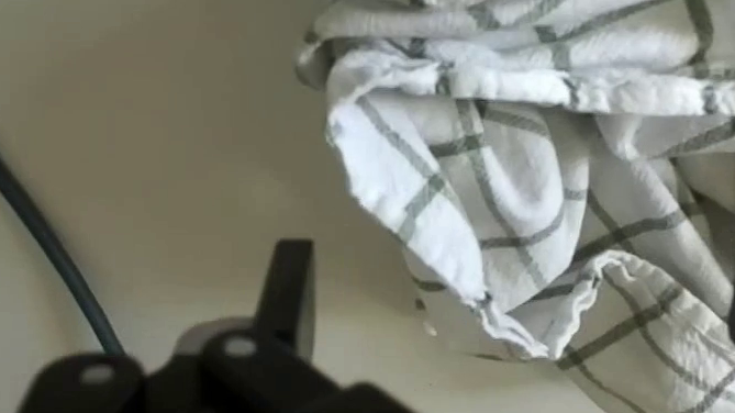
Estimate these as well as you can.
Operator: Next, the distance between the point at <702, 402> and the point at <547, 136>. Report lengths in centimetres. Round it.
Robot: ~11 centimetres
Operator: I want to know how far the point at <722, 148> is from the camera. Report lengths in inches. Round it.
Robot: ~9 inches
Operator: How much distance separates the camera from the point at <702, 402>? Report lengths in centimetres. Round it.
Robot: ~27 centimetres
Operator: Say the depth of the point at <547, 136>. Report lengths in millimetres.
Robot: ~247 millimetres
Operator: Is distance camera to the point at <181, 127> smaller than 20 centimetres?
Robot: Nope
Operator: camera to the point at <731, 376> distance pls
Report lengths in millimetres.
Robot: ~265 millimetres
